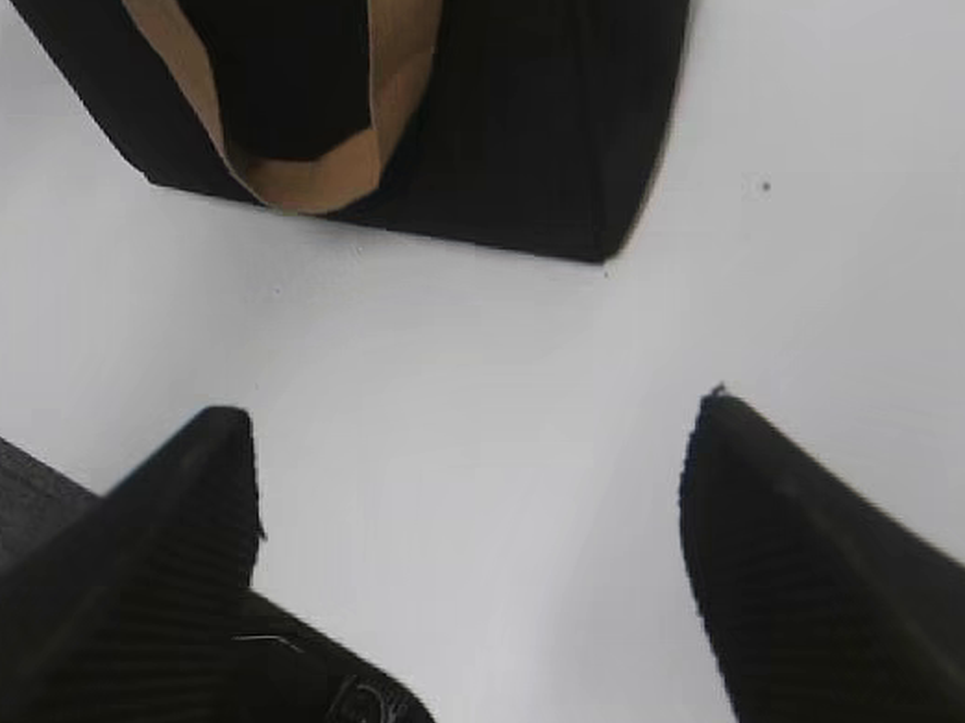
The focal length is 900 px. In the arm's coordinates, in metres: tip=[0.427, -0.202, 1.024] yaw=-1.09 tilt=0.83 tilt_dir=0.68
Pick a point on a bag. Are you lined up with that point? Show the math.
Bag: pixel (513, 61)
Going straight down, the gripper lands at: (597, 588)
Offset right in the picture ~ -0.009 m
Offset up in the picture ~ 0.158 m
Picture right, in the arm's axes = (cos(yaw), sin(yaw)) = (cos(-1.09), sin(-1.09)) = (0.462, -0.887)
Picture up, in the arm's axes = (-sin(yaw), cos(yaw)) = (0.887, 0.462)
Move = offset right * picture right + offset up * picture up = -0.009 * (0.462, -0.887) + 0.158 * (0.887, 0.462) = (0.136, 0.081) m
New position = tip + move = (0.427, -0.202) + (0.136, 0.081) = (0.563, -0.121) m
Distance to move = sqrt(0.136**2 + 0.081**2) = 0.158 m
Lined up (within 0.02 m)? 0.158 >= 0.02, so no
